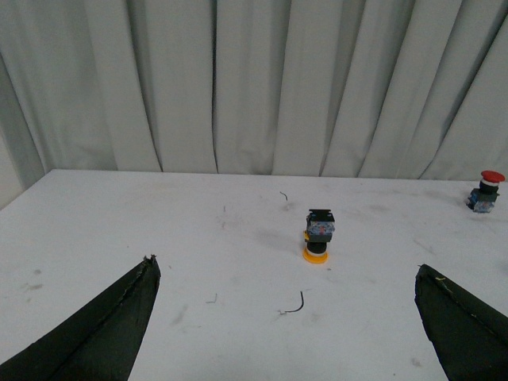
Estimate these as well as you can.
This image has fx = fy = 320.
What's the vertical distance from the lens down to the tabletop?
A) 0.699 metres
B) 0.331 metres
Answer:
B
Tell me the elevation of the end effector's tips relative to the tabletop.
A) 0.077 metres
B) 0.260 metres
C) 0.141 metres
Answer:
B
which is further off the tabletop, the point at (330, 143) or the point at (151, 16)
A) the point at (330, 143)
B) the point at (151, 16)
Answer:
B
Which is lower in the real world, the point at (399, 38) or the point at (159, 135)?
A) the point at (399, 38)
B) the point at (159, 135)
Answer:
B
